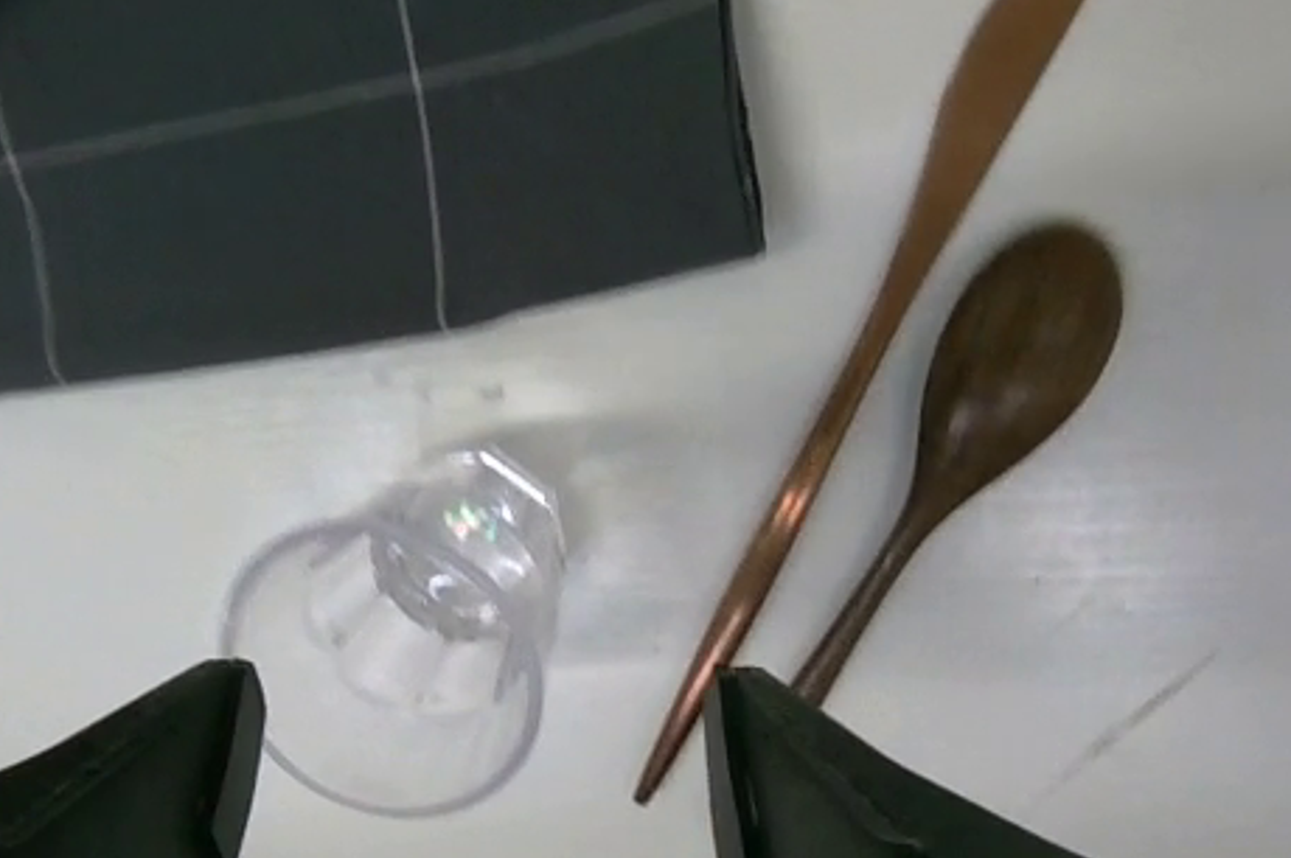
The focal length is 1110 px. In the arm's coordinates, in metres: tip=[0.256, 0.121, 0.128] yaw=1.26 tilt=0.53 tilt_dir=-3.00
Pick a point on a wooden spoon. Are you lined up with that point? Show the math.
Wooden spoon: at (989, 402)
Where the gripper would land: (626, 443)
Gap right in the picture: about 0.074 m
Gap up in the picture: about 0.018 m
Picture right, in the arm's axes = (cos(yaw), sin(yaw)) = (cos(1.26), sin(1.26)) = (0.306, 0.952)
Picture up, in the arm's axes = (-sin(yaw), cos(yaw)) = (-0.952, 0.306)
Move = gap right * picture right + gap up * picture up = 0.074 * (0.306, 0.952) + 0.018 * (-0.952, 0.306) = (0.006, 0.076) m
Target = tip + move = (0.256, 0.121) + (0.006, 0.076) = (0.262, 0.197) m
Length of the move = sqrt(0.006^2 + 0.076^2) = 0.076 m
Lined up (within 0.02 m)? 0.076 >= 0.02, so no
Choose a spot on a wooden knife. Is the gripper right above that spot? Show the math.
Wooden knife: at (891, 304)
Where the gripper would land: (626, 443)
Gap right in the picture: about 0.054 m
Gap up in the picture: about 0.035 m
Picture right, in the arm's axes = (cos(yaw), sin(yaw)) = (cos(1.26), sin(1.26)) = (0.306, 0.952)
Picture up, in the arm's axes = (-sin(yaw), cos(yaw)) = (-0.952, 0.306)
Move = gap right * picture right + gap up * picture up = 0.054 * (0.306, 0.952) + 0.035 * (-0.952, 0.306) = (-0.017, 0.062) m
Target = tip + move = (0.256, 0.121) + (-0.017, 0.062) = (0.239, 0.183) m
Length of the move = sqrt((-0.017)^2 + 0.062^2) = 0.064 m
Lined up (within 0.02 m)? 0.064 >= 0.02, so no
